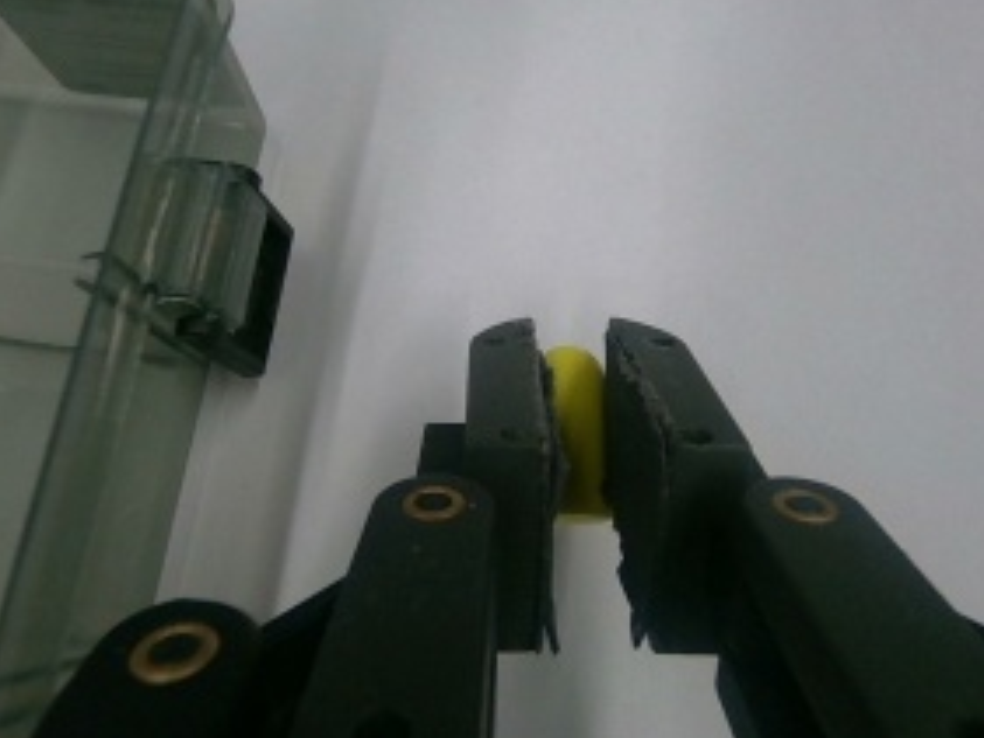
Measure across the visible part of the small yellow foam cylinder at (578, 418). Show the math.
Physical span ≈ 2.3 cm
Opposite edges: (572, 346), (588, 520)
Span in the image = √((588 − 572)² + (520 − 346)²) = 175 px
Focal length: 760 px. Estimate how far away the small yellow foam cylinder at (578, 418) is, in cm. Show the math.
Depth = focal length × physical span ÷ span in the image = 760 × 2.3 ÷ 175 = 10.0 cm
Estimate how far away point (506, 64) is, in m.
0.151
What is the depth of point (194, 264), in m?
0.102
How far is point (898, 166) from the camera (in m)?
0.146
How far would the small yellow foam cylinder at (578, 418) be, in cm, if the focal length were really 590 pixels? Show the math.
Depth = focal length × physical span ÷ span in the image = 590 × 2.3 ÷ 175 = 7.8 cm
